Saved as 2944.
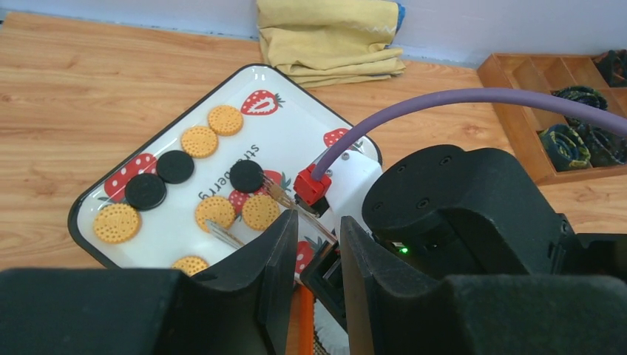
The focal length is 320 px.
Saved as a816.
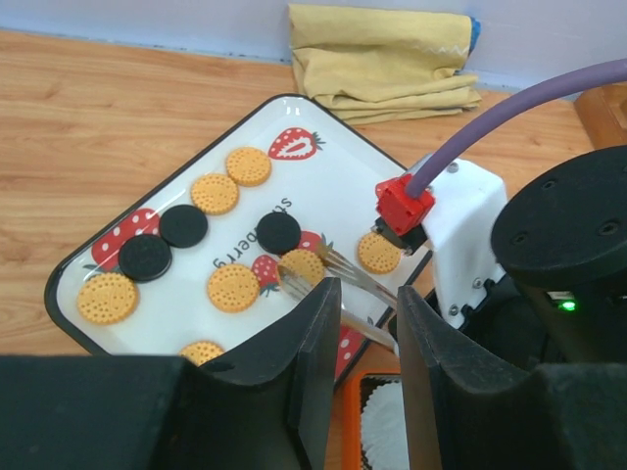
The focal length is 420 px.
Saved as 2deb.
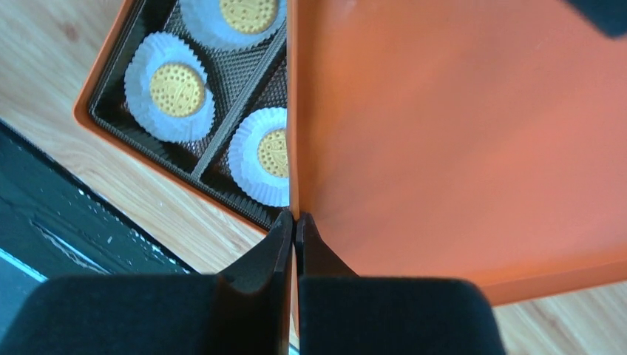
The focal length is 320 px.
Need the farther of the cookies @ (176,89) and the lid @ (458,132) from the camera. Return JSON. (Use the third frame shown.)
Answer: {"value": "cookies"}
